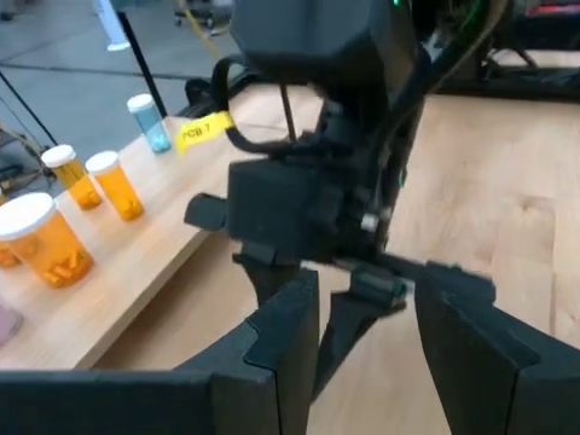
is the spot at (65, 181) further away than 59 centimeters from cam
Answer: nope
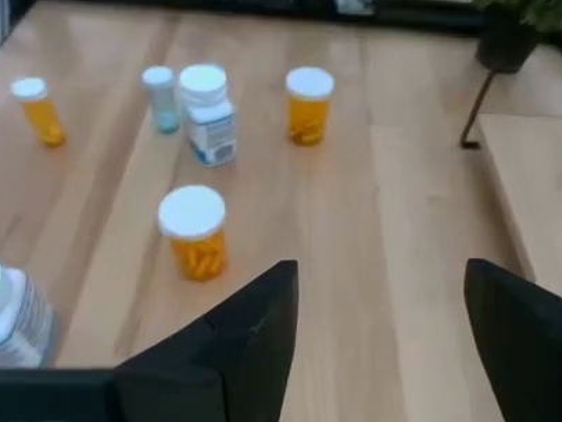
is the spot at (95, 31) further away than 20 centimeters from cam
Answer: yep
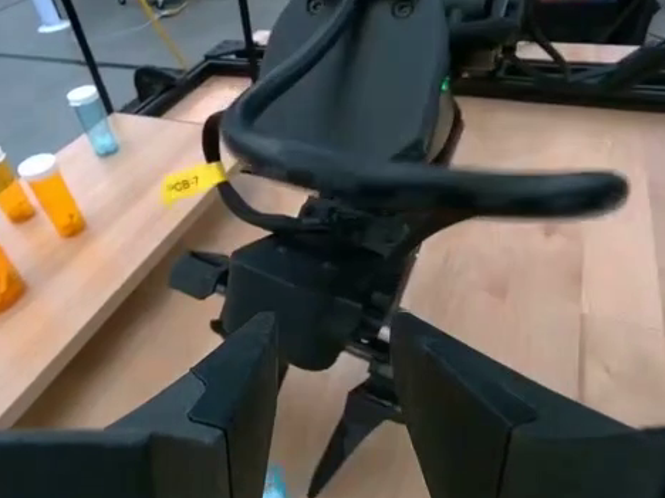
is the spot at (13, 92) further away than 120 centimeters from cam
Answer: yep
